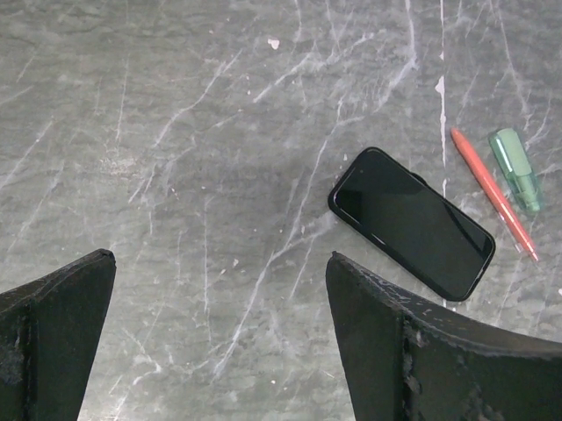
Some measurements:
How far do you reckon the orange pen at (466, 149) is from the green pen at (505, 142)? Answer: 40 millimeters.
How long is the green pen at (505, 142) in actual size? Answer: 86 millimeters.
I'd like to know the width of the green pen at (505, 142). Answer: 25 millimeters.
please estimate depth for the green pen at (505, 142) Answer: 367 millimeters.
